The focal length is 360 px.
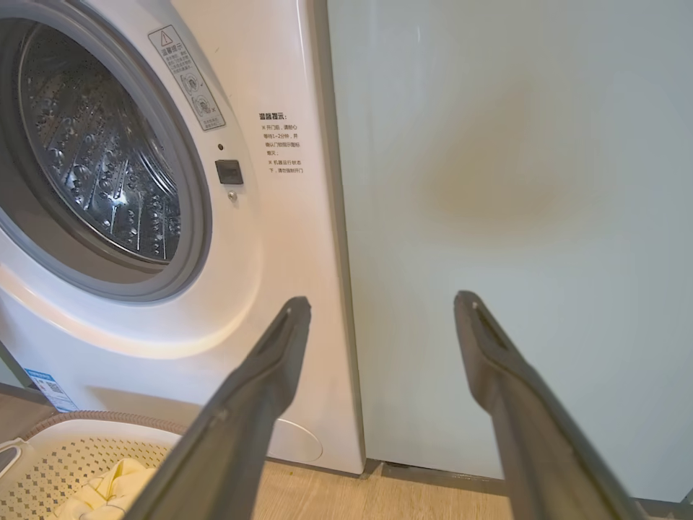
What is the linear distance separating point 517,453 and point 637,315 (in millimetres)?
309

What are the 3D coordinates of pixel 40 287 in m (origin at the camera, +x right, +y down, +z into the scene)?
(-0.417, 0.037, 0.508)

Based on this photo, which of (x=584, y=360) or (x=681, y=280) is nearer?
(x=681, y=280)

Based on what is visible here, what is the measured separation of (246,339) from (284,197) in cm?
19.3

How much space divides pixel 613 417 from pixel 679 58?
34.1 cm

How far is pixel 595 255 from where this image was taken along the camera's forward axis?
0.26 m

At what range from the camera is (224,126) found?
12.02 inches

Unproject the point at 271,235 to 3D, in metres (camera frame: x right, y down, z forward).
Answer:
(-0.068, -0.023, 0.330)

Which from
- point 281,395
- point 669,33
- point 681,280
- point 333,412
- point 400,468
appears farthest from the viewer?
point 400,468

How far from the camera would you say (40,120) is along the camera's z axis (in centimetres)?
44.4

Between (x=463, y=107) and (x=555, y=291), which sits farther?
(x=555, y=291)

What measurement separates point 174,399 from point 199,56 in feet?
1.53

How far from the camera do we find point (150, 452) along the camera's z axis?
1.701 ft

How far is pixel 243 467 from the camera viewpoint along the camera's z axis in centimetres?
6.5

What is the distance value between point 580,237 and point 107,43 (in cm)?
40.8

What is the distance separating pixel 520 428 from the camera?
6.3 cm

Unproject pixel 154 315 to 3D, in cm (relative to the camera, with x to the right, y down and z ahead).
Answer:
(-24.6, 7.2, 47.5)

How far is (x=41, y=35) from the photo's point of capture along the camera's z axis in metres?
0.38

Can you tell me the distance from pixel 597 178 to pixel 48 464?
2.477ft

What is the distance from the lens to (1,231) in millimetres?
470

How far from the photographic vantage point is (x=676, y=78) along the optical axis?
7.52 inches

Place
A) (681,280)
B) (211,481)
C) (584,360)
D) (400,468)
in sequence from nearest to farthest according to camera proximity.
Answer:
(211,481) → (681,280) → (584,360) → (400,468)

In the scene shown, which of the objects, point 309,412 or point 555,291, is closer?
point 555,291
